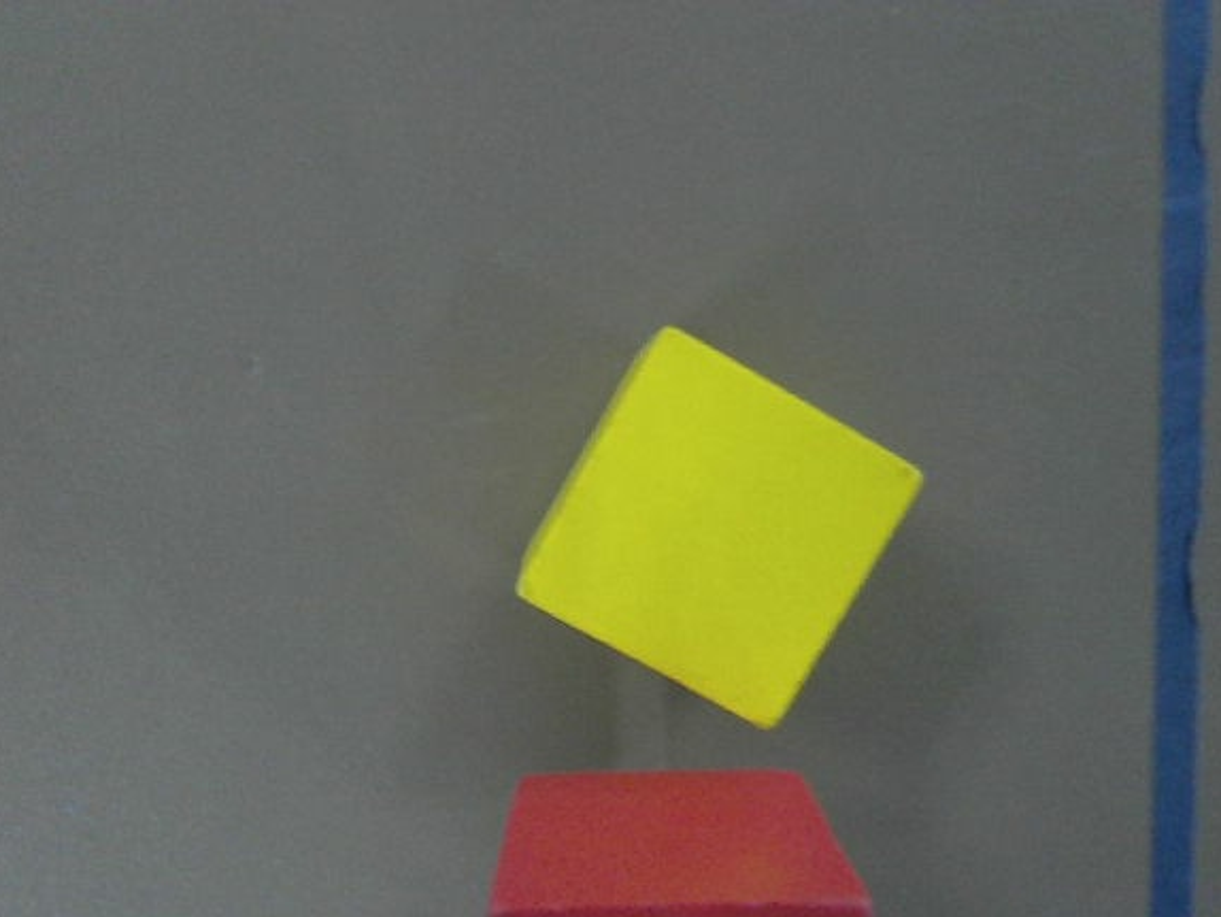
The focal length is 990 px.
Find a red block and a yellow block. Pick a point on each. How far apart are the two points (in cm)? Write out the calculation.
Red block: pixel (654, 894), depth: about 13.2 cm
Yellow block: pixel (715, 530), depth: about 16.0 cm
Offset across the image: about 5.0 cm
Depth offset = 16.0 - 13.2 = 2.8 cm
Straight-line distance = sqrt(offset across the image^2 + depth offset^2) = sqrt(5.0^2 + 2.8^2) = 5.7 cm
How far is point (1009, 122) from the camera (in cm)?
20.7
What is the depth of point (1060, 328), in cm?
21.2
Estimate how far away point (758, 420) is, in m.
0.159
